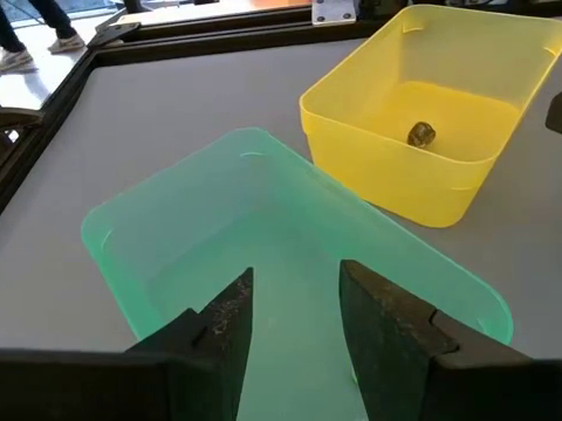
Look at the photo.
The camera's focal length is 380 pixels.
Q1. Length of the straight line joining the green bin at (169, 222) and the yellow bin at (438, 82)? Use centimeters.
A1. Close to 27.9 cm.

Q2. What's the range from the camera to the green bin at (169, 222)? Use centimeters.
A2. Roughly 24.6 cm.

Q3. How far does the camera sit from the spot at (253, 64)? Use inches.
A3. About 17.0 in.

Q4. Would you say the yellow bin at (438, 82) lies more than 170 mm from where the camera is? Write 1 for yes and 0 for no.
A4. 1

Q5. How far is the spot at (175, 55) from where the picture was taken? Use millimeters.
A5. 472 mm from the camera.

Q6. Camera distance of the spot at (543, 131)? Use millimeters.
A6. I'd say 311 mm.

